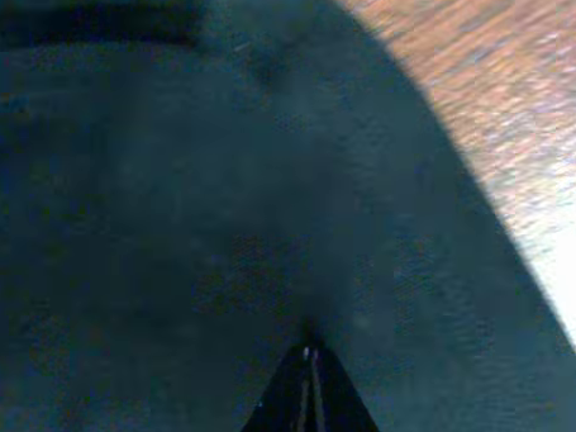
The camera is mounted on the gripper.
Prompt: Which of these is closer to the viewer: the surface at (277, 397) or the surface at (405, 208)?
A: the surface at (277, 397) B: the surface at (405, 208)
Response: A: the surface at (277, 397)

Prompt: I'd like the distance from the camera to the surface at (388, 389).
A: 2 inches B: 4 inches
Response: B: 4 inches

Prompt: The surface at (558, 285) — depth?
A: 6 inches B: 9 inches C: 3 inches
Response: C: 3 inches

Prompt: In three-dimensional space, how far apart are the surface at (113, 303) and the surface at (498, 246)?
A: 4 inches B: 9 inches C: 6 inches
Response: A: 4 inches

